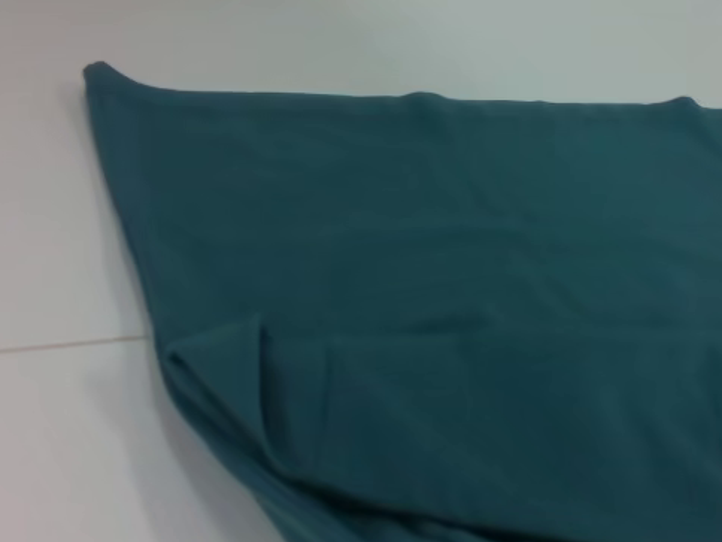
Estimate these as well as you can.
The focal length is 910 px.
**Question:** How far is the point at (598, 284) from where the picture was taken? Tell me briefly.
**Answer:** I'd estimate 396 millimetres.

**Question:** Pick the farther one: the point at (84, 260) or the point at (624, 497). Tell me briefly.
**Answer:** The point at (84, 260) is deeper.

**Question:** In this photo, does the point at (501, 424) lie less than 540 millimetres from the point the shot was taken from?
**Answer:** Yes.

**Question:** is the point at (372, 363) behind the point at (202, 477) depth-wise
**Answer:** Yes.

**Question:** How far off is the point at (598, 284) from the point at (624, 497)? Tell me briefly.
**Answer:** They're about 130 millimetres apart.

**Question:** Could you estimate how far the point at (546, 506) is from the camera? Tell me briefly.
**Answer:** Approximately 276 millimetres.

